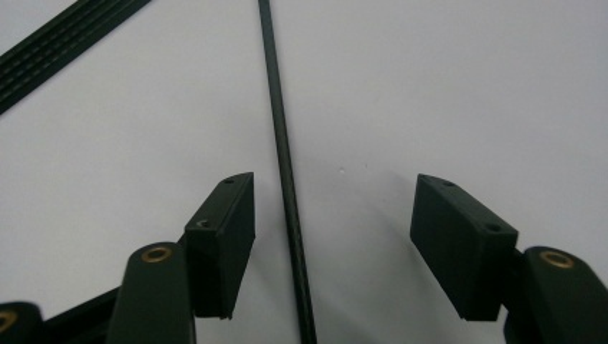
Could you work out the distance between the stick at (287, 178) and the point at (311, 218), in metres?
Just about 0.019 m.
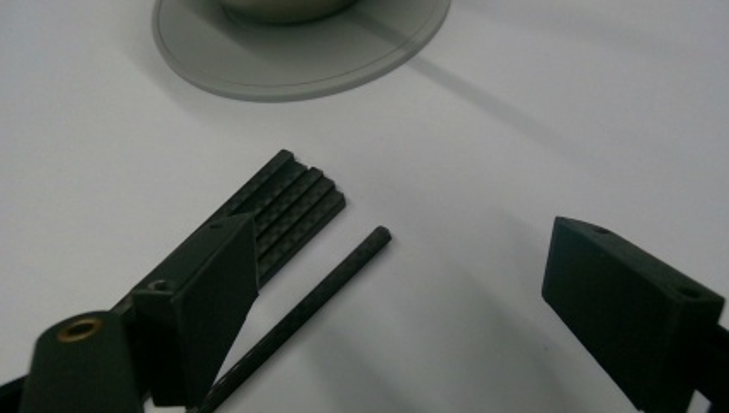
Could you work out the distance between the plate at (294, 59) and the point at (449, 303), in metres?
Just about 0.127 m.
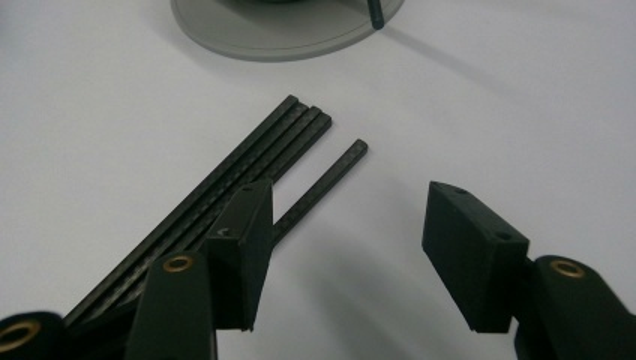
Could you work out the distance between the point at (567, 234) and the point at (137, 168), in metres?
Just about 0.192 m.
